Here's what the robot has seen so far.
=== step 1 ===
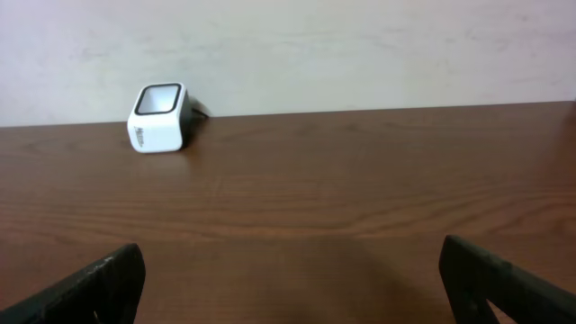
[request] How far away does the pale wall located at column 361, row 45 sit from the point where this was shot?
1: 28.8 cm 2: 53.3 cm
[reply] 2: 53.3 cm
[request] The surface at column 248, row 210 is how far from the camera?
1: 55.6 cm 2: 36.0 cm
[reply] 2: 36.0 cm
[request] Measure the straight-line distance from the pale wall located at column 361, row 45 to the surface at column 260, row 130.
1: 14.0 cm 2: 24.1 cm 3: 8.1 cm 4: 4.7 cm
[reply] 2: 24.1 cm
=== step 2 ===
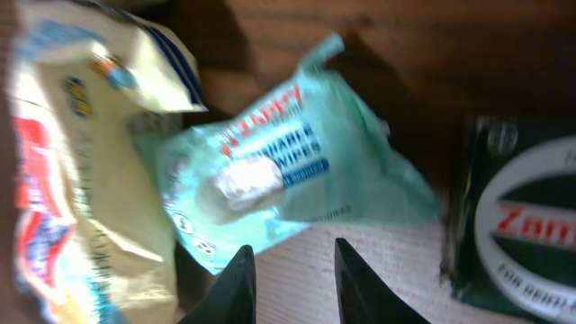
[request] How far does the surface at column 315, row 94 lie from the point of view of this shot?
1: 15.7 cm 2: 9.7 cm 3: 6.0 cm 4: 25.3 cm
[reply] 2: 9.7 cm
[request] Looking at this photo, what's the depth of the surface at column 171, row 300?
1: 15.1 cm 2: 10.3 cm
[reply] 1: 15.1 cm
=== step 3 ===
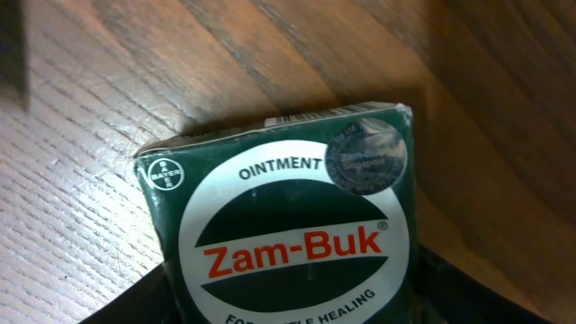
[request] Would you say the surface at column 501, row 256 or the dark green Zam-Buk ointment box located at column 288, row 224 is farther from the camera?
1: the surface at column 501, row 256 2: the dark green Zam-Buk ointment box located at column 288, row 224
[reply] 1: the surface at column 501, row 256
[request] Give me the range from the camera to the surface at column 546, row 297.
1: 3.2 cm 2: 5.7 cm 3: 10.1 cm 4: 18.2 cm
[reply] 3: 10.1 cm
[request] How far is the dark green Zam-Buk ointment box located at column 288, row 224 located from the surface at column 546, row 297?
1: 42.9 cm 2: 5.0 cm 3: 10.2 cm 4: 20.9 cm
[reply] 3: 10.2 cm
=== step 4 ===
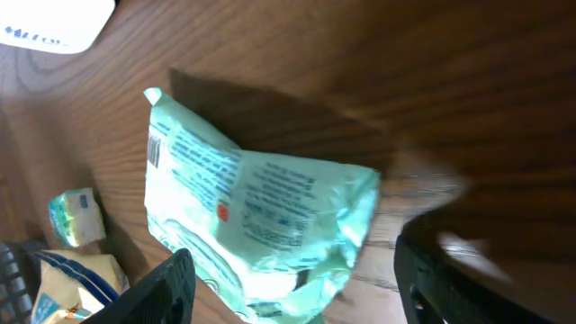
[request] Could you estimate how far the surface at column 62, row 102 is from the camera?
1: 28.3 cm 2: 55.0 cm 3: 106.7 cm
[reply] 1: 28.3 cm
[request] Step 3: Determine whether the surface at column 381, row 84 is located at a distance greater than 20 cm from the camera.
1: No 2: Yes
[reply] 1: No
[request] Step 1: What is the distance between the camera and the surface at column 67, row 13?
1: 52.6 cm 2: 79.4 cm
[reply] 1: 52.6 cm
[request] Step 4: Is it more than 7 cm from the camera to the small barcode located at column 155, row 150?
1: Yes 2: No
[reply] 1: Yes
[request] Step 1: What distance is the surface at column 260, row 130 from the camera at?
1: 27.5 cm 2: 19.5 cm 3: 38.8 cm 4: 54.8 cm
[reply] 4: 54.8 cm
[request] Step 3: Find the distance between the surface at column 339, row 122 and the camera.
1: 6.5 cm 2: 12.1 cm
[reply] 1: 6.5 cm
